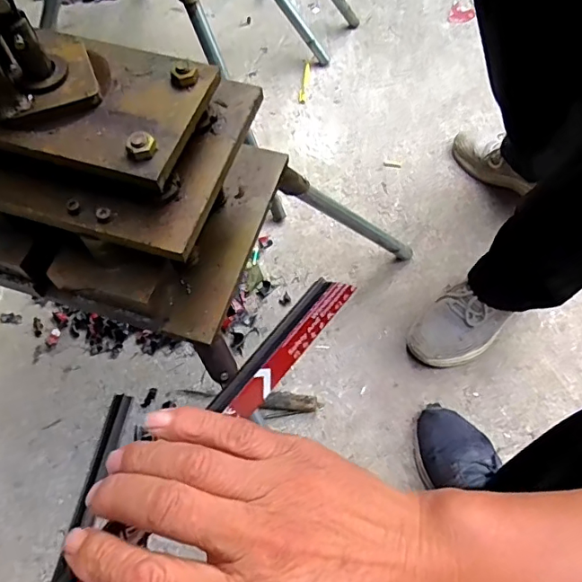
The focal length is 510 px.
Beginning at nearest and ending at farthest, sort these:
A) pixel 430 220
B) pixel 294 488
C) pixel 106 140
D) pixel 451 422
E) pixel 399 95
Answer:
1. pixel 294 488
2. pixel 106 140
3. pixel 451 422
4. pixel 430 220
5. pixel 399 95

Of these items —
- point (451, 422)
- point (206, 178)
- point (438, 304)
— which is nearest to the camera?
point (206, 178)

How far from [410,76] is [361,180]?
32.9 cm

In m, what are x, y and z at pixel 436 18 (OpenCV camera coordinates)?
(0.361, -0.674, 1.269)

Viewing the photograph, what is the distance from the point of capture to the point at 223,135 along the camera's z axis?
49.7cm

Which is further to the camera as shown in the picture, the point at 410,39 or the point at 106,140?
the point at 410,39

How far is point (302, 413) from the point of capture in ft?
2.663

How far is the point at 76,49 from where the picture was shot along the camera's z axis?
18.43 inches

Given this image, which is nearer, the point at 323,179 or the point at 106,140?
the point at 106,140

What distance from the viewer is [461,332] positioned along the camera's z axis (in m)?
0.820

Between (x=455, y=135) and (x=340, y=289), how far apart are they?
89.4 cm

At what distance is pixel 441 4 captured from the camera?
1293 millimetres

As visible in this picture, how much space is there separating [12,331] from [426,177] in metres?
0.827

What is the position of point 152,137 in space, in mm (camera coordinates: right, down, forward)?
(-114, -126, 422)

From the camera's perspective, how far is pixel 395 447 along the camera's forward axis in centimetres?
77.8

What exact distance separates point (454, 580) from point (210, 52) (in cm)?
82.0

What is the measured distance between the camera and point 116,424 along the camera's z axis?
2.662 ft

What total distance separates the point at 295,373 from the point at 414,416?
0.201 m

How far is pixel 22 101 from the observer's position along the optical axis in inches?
17.11

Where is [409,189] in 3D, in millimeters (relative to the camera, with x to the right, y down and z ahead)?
(235, -203, 1021)

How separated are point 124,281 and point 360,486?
1.079ft

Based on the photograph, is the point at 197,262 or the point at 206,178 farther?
the point at 197,262

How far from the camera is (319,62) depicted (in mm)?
1201
